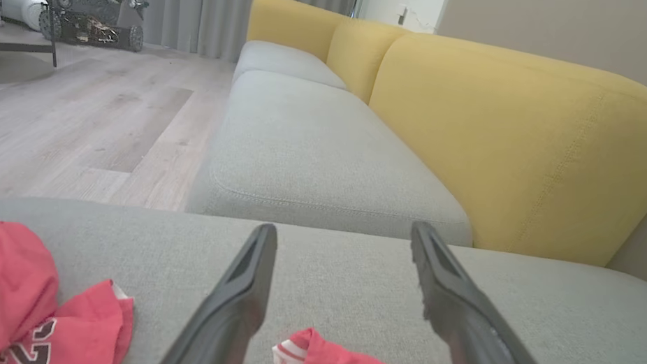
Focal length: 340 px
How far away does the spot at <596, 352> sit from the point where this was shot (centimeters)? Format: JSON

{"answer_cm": 33.5}

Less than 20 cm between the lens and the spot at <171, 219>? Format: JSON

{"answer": false}

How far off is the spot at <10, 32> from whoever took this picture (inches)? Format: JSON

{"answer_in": 95.9}

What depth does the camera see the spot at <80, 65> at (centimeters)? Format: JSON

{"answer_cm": 215.3}

